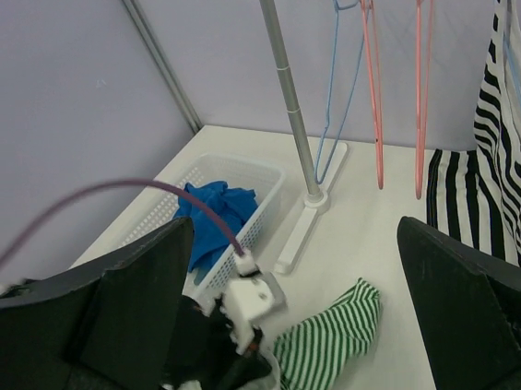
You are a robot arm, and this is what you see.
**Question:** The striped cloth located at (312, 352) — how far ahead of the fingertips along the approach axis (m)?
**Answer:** roughly 0.060m

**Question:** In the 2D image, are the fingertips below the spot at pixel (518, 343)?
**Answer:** no

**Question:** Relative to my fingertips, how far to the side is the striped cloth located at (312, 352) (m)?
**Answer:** right: 0.021m

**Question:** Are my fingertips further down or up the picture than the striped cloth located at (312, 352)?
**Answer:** up

